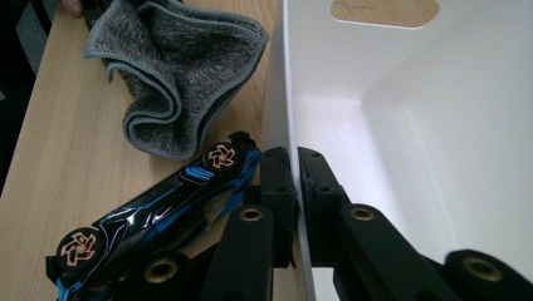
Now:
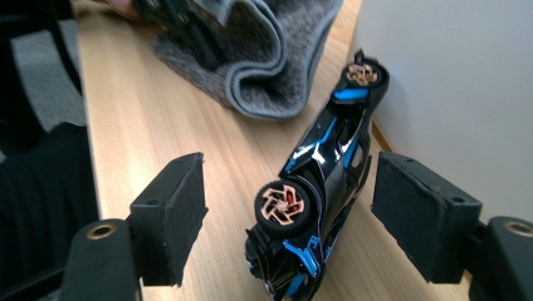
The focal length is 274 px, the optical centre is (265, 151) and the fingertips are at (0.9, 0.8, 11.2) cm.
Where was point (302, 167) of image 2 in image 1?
[113, 224]
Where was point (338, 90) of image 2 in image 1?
[190, 166]
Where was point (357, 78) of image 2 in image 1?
[217, 158]
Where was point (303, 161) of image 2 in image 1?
[117, 219]
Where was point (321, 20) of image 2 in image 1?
[226, 83]
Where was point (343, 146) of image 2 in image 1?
[157, 216]
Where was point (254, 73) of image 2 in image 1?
[146, 121]
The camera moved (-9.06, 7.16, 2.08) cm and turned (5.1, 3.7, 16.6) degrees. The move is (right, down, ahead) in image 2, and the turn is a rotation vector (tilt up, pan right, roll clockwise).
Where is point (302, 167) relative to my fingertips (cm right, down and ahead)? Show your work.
Same point in image 1: (113, 224)
Lens distortion: small
Corrected for the turn = (113, 224) rotated by (-5.1, -3.7, -16.6) degrees = (116, 300)
Disparity in x = 116 - 302 = -186 px
Pixels from centre = 116 - 265 = -149 px
Depth = (focal length × move right - pixels from centre × move ahead) / disparity = (274 × (-9.06) - (-149) × 2.08) / (-186) = (-2482.44 - (-309.92)) / (-186) = -2172.52 / (-186) = 11.7 cm
Right of the camera = (x - centre x) × depth / focal length = (302 - 265) × 11.7 / 274 = 1.6 cm
Down from the camera = (y - centre y) × depth / focal length = (167 - 151) × 11.7 / 274 = 0.7 cm
Offset = (right, down, depth) - fingertips = (1.6, 0.7, 11.7) - (0.9, 0.8, 11.2) = (0.7, -0.1, 0.5) cm
Between the fingers? yes
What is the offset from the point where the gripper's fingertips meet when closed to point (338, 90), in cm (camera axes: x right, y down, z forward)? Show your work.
Same point in image 1: (190, 166)
Lens distortion: small
Corrected for the turn = (190, 166) rotated by (-5.1, -3.7, -16.6) degrees = (181, 215)
Disparity in x = 181 - 338 = -157 px
Pixels from centre = 181 - 265 = -84 px
Depth = (focal length × move right - pixels from centre × move ahead) / disparity = (274 × (-9.06) - (-84) × 2.08) / (-157) = (-2482.44 - (-174.72)) / (-157) = -2307.72 / (-157) = 14.7 cm
Right of the camera = (x - centre x) × depth / focal length = (338 - 265) × 14.7 / 274 = 3.9 cm
Down from the camera = (y - centre y) × depth / focal length = (90 - 151) × 14.7 / 274 = -3.3 cm
Offset = (right, down, depth) - fingertips = (3.9, -3.3, 14.7) - (0.9, 0.8, 11.2) = (3.0, -4.1, 3.5) cm
Between the fingers? no
